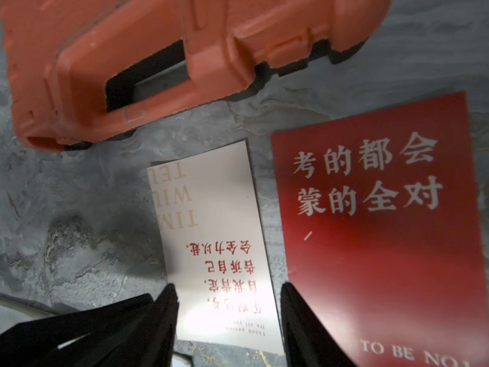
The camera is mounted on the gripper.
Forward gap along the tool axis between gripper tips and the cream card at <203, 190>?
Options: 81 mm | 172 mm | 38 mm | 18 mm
81 mm
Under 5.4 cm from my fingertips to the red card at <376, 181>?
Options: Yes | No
No
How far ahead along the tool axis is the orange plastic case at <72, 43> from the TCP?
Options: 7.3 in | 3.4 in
3.4 in
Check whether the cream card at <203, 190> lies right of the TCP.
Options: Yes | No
No
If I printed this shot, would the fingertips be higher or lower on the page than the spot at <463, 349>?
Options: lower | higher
higher
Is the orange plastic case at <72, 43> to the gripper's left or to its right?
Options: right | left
left
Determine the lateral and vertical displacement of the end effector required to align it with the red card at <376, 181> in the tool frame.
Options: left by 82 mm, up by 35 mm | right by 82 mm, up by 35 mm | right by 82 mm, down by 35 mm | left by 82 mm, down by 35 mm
right by 82 mm, up by 35 mm
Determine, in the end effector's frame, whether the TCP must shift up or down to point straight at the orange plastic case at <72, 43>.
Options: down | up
up
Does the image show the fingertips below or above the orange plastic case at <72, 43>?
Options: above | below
below
